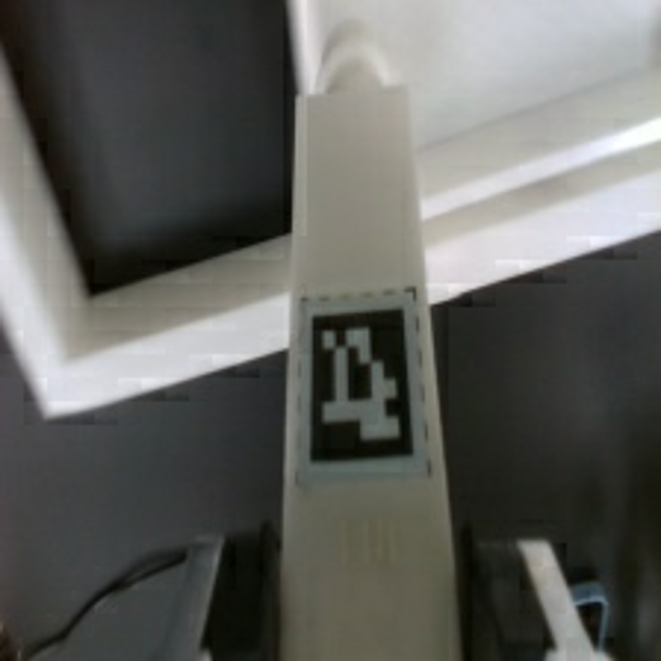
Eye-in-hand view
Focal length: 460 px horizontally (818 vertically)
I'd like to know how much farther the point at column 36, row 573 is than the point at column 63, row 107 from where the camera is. around 141 millimetres
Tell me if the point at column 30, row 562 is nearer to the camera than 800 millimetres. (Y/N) Y
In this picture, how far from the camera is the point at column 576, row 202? around 219 millimetres
